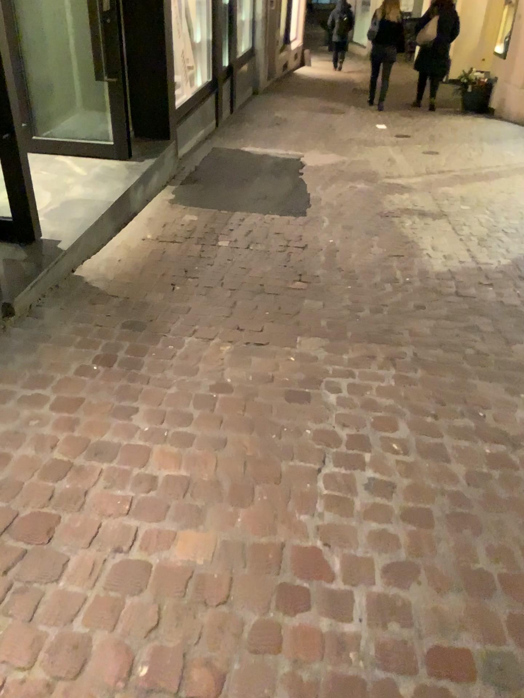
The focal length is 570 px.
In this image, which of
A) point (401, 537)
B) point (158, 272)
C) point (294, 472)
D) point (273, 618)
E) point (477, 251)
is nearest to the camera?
point (273, 618)

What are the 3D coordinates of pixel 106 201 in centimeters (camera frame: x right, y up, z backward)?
(-95, 86, -354)

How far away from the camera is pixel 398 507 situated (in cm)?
166

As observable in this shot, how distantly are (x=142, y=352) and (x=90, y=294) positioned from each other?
1.96 ft

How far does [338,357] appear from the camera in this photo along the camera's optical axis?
2385mm

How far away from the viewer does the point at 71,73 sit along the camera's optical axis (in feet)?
13.5

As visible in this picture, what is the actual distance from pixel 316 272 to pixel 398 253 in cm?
65

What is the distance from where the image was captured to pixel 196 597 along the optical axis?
1358mm

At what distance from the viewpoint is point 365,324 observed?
2.66 meters

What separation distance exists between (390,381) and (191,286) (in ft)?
3.78

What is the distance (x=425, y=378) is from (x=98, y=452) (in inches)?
50.2

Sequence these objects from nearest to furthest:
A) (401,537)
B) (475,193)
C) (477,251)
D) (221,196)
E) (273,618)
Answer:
(273,618)
(401,537)
(477,251)
(221,196)
(475,193)

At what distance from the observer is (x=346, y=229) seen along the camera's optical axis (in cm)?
379

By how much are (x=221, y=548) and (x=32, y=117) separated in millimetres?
3944

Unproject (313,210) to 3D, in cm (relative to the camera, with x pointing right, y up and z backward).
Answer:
(38, 94, -409)

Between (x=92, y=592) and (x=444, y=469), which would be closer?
(x=92, y=592)

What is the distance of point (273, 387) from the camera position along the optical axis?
2.16m

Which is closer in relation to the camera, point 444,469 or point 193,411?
point 444,469

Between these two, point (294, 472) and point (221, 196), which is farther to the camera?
point (221, 196)

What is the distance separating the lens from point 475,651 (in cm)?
128

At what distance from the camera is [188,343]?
2387 millimetres

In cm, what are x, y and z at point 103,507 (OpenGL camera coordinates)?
(-43, -45, -157)

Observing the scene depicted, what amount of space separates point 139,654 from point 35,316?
5.35 ft
